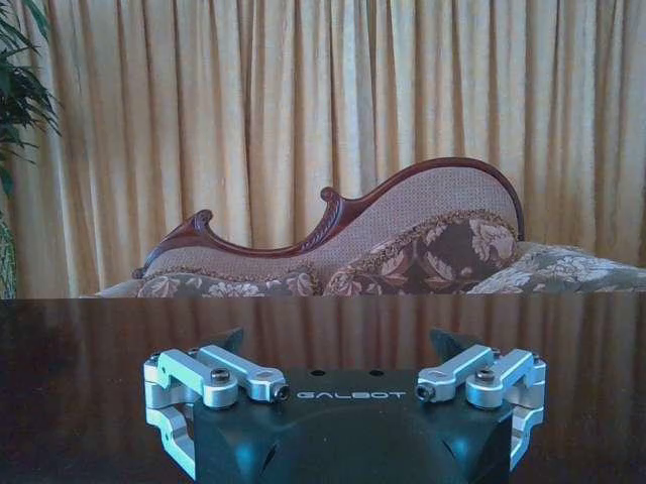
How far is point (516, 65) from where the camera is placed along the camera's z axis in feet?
6.824

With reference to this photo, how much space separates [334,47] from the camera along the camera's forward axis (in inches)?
83.85

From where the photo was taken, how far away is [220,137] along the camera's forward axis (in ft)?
7.369

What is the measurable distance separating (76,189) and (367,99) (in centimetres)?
178.8

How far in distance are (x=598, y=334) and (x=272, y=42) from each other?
2225mm

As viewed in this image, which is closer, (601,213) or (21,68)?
(21,68)

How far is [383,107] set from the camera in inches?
85.61

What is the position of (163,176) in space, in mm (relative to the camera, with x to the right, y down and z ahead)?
(-910, -395, 2292)

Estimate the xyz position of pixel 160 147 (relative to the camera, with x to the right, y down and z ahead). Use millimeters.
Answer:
(-912, -560, 2268)

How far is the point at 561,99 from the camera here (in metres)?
2.115

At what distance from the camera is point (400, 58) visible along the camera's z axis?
6.960 ft

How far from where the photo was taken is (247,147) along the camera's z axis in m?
2.218

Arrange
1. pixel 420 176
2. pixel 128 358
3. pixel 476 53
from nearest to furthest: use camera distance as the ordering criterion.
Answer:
pixel 128 358 < pixel 420 176 < pixel 476 53

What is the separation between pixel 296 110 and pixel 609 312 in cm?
199.2

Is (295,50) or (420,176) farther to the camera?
(295,50)

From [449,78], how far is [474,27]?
28.7 cm

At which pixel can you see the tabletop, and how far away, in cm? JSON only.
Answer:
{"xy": [90, 383], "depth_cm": 31.0}

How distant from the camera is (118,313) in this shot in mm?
494
